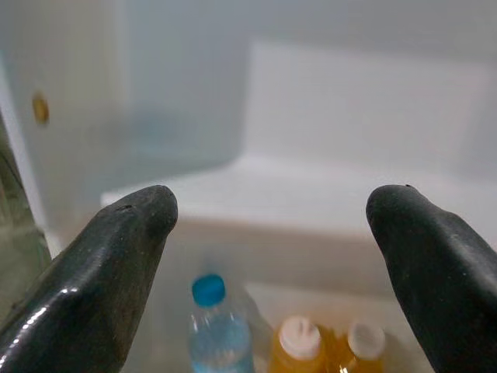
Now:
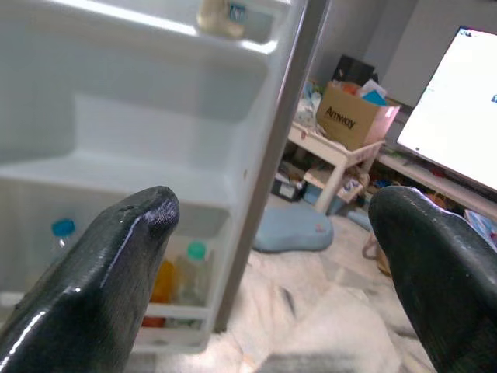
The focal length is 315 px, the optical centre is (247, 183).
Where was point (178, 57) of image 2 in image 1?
out of view
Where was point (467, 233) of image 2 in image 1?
on the gripper
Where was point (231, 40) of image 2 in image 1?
out of view
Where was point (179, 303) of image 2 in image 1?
out of view
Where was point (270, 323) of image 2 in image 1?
out of view
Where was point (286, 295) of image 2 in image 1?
hidden
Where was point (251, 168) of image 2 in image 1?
out of view
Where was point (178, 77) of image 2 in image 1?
out of view
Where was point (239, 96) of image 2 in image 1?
out of view
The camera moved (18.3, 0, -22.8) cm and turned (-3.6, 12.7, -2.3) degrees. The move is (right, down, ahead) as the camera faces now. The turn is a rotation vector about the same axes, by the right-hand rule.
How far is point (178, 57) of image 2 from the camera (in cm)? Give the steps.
In image 1: out of view, so can't triangulate
Estimated depth ~ 38.3 cm
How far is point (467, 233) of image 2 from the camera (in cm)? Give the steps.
In image 1: it moves with the camera, so can't triangulate
Estimated depth ~ 6.8 cm
